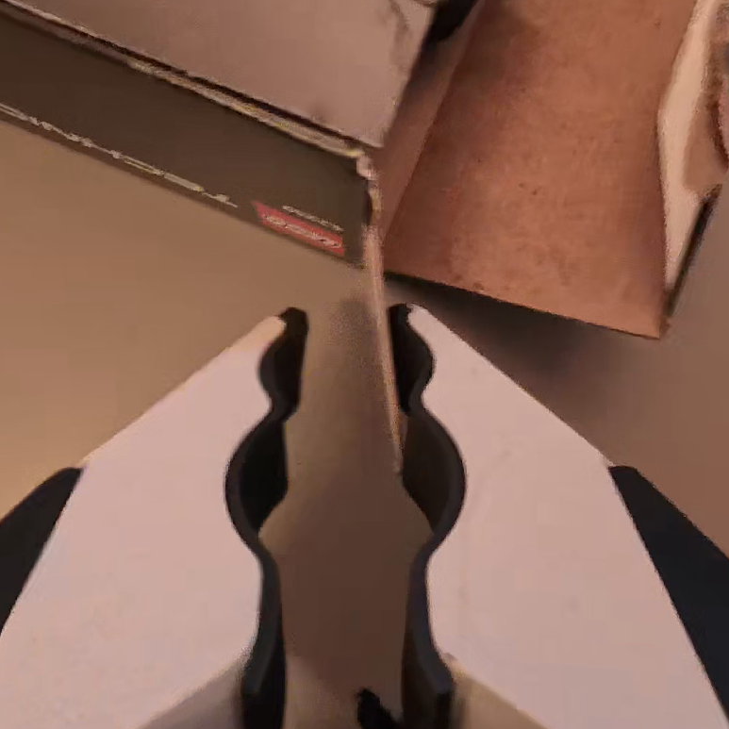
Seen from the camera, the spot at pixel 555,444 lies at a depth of 10cm.
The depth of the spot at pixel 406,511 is 17cm.
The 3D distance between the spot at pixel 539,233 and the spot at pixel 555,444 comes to 6cm.
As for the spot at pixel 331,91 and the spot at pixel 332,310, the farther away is the spot at pixel 332,310.
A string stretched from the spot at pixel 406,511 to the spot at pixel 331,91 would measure 10cm.
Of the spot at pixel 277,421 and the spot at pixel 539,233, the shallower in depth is the spot at pixel 277,421.
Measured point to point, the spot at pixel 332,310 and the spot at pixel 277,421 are 8cm apart.
